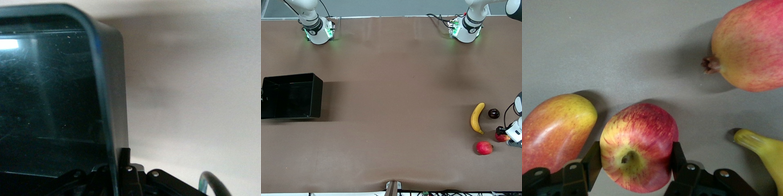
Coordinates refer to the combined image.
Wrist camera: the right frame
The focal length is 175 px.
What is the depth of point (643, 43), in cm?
18.8
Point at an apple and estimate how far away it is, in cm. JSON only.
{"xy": [637, 153], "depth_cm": 13.2}
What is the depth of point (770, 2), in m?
0.115
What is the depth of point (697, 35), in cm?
18.0
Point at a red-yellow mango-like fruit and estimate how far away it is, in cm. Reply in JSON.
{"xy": [547, 135], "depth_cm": 15.3}
